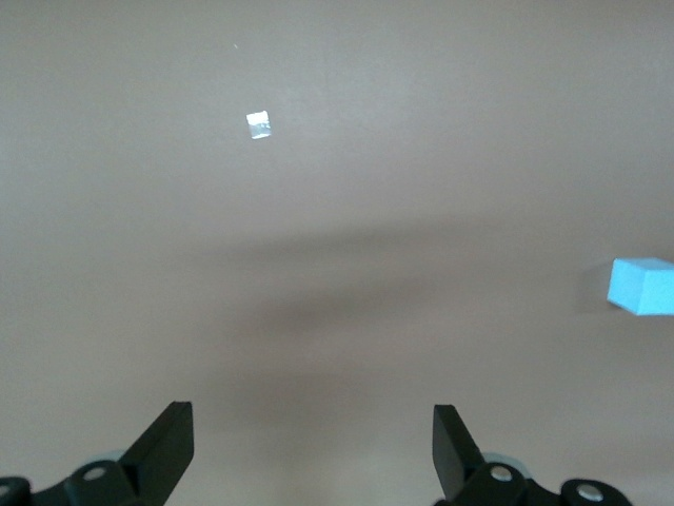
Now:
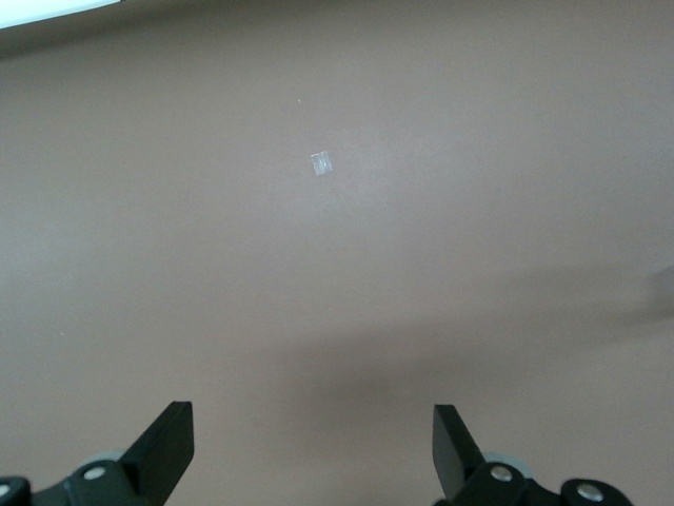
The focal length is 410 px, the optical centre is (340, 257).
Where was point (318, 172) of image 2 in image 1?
[254, 135]
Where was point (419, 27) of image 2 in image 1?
out of view
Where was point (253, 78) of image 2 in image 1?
[179, 10]
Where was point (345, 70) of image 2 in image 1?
[292, 14]
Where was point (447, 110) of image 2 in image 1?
[402, 78]
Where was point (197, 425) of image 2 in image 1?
[118, 391]
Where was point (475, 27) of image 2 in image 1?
out of view
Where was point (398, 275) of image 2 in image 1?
[335, 254]
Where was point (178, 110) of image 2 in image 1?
[83, 38]
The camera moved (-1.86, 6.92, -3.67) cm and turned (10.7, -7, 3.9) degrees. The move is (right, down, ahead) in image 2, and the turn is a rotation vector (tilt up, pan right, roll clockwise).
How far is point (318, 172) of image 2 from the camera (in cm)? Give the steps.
In image 1: (254, 135)
Lens distortion: small
Corrected for the turn = (254, 135) rotated by (-10.7, 7, -3.9) degrees = (302, 220)
Shift in y = 220 − 172 = 48 px
Pixels from centre = 220 − 257 = -37 px
Depth = (focal length × move down − pixels from centre × move ahead) ÷ shift = (410 × 6.92 − (-37) × (-3.67)) ÷ 48 = (2837.2 − 135.79) ÷ 48 = 2701.41 ÷ 48 = 56.3 cm
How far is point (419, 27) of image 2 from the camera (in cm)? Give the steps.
In image 1: out of view, so can't triangulate
Depth ≈ 54.0 cm
